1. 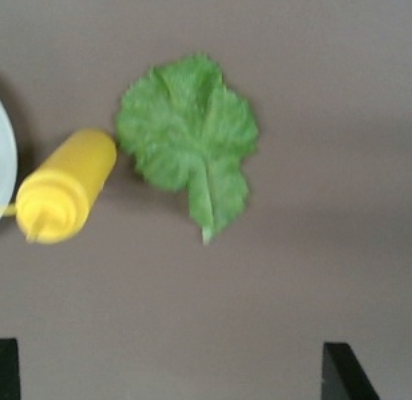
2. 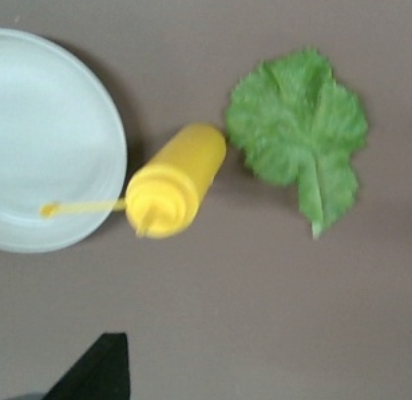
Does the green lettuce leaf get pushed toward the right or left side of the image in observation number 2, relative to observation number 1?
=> right
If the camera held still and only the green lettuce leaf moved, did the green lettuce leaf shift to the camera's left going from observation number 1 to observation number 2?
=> no
